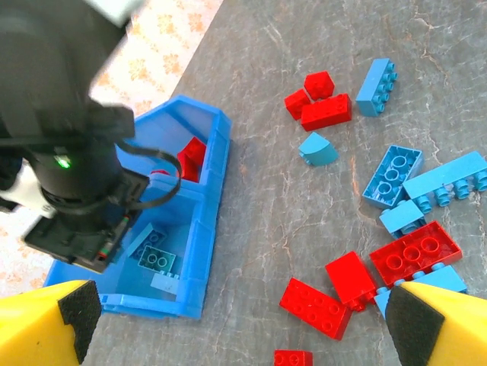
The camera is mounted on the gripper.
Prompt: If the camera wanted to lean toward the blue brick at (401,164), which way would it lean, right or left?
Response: right

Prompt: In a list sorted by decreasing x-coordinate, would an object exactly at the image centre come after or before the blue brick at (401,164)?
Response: after

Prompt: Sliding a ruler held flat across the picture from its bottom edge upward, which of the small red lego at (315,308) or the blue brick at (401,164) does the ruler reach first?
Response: the small red lego

